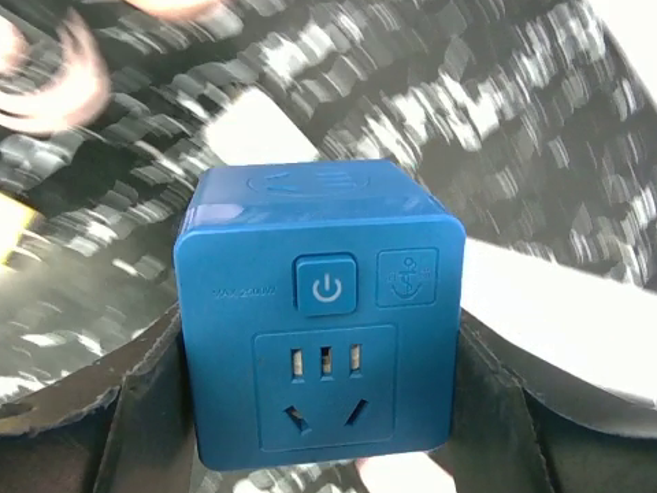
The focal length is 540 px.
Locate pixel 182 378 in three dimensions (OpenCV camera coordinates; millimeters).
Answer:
(-31, 28, 114)

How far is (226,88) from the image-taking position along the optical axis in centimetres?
42.0

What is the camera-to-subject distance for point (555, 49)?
0.505 m

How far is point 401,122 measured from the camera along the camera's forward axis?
45.5 cm

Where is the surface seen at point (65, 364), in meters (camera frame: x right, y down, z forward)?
(-0.182, 0.082, 0.368)

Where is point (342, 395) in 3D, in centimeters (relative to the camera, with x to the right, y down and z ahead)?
(0.3, 3.2, 11.4)

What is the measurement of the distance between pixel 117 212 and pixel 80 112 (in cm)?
7.9

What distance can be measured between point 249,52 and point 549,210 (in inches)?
11.60

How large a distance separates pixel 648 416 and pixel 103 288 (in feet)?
1.218

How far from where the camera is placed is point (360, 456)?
0.396 ft

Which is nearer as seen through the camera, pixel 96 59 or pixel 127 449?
pixel 127 449

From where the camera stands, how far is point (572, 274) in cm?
44.4

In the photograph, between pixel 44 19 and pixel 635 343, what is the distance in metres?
0.535

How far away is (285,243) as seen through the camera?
0.103 metres

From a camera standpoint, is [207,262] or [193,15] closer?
[207,262]

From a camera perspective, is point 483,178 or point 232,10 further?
point 483,178

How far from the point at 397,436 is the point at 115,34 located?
15.41 inches

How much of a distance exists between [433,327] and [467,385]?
1.3cm

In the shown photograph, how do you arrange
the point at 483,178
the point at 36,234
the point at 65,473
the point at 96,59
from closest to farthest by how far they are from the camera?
the point at 65,473
the point at 36,234
the point at 96,59
the point at 483,178

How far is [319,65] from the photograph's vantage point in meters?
0.442

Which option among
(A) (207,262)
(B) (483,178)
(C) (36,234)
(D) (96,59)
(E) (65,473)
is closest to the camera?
(E) (65,473)

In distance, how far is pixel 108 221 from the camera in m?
0.386

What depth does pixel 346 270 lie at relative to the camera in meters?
0.104
